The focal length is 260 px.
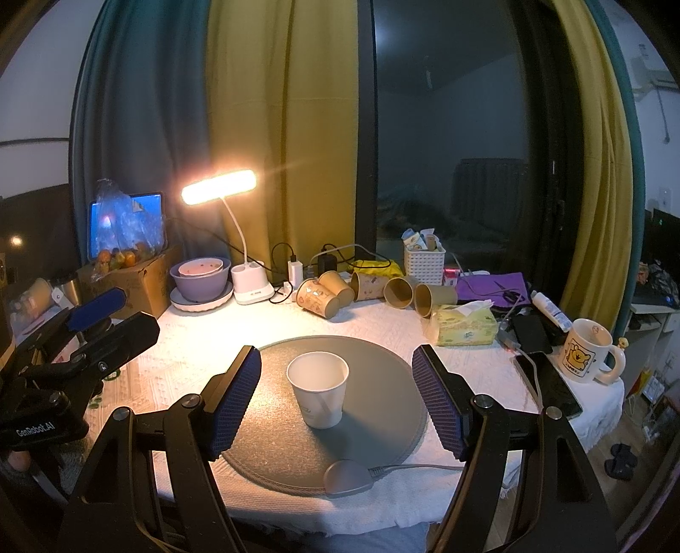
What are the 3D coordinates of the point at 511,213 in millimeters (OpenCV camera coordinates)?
(760, -279, 929)

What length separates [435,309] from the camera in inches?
19.67

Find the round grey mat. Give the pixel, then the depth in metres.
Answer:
[272, 443], 0.270 metres

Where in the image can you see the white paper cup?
[318,389]

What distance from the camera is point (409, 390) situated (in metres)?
0.355

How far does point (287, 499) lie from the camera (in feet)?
0.653

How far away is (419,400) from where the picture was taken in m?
0.334

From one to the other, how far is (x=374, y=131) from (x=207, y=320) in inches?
25.66

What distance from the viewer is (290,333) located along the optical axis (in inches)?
20.31

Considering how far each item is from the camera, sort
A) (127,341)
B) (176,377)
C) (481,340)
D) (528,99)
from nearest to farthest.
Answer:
(127,341), (176,377), (481,340), (528,99)

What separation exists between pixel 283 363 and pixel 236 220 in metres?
0.345

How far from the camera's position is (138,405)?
0.285 metres

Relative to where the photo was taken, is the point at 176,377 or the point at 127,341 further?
the point at 176,377

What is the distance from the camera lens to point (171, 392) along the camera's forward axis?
32.7 cm

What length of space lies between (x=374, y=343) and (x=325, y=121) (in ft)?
1.657

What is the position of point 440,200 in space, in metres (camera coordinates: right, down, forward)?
(0.343, -0.256, 0.798)

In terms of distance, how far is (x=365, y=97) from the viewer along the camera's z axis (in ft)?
1.961

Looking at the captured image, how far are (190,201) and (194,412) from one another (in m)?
0.507

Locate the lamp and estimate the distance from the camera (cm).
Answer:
(219,187), 46.0 cm

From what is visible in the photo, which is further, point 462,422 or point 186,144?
point 186,144
